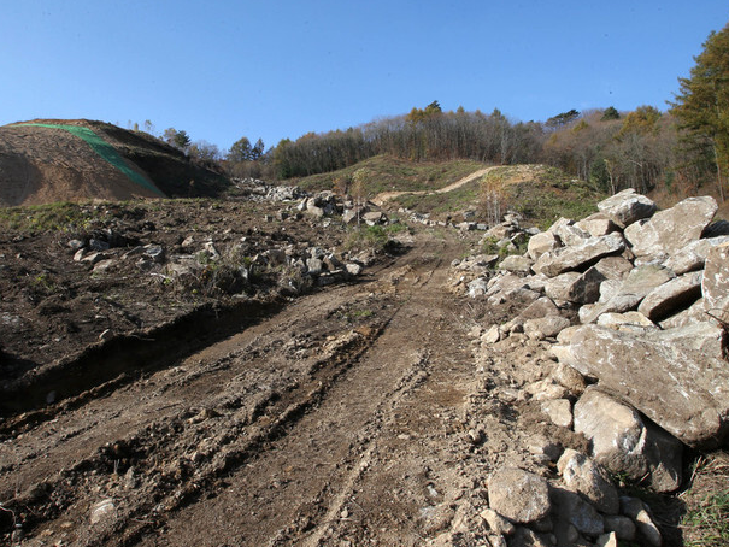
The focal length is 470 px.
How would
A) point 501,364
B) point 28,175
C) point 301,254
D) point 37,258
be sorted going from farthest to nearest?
point 28,175
point 301,254
point 37,258
point 501,364

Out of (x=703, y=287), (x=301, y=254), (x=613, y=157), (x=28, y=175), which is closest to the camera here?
(x=703, y=287)

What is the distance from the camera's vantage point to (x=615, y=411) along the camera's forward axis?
363cm

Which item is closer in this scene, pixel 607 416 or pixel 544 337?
pixel 607 416

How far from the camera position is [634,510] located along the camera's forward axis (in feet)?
10.2

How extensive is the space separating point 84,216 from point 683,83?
2980 centimetres

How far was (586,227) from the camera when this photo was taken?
26.9 feet

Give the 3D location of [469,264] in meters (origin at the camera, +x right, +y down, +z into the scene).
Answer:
(2.24, -0.23, 10.47)

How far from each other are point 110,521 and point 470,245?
11.5 meters

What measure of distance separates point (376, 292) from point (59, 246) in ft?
18.7

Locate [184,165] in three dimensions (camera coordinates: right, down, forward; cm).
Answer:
(-1145, -690, 2911)

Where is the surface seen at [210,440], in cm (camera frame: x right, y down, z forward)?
(-120, 127, 366)

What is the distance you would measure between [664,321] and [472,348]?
199 centimetres

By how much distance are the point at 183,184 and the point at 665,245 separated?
25.1 m

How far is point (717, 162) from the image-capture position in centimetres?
2442

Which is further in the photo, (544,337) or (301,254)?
(301,254)

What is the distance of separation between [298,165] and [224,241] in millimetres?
38458

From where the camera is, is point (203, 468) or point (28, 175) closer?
point (203, 468)

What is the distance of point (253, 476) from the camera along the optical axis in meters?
3.29

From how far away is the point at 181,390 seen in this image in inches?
181

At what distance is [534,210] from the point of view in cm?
1925

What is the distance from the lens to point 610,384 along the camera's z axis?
392 centimetres

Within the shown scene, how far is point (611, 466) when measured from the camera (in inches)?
135
